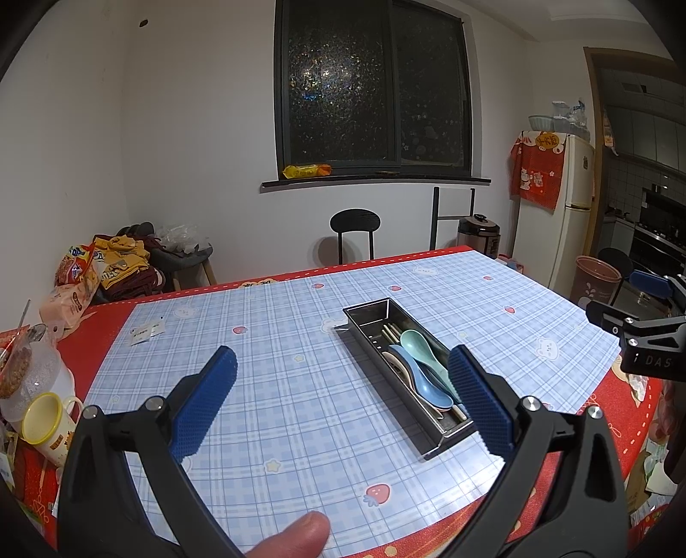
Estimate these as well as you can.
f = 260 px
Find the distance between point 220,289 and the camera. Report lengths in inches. 24.6 in
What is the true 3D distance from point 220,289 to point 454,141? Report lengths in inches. 72.0 in
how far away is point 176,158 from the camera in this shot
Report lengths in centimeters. 103.8 cm
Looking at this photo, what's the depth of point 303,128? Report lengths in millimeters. 1293 mm
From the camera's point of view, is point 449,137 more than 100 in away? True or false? false
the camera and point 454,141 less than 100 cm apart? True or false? false
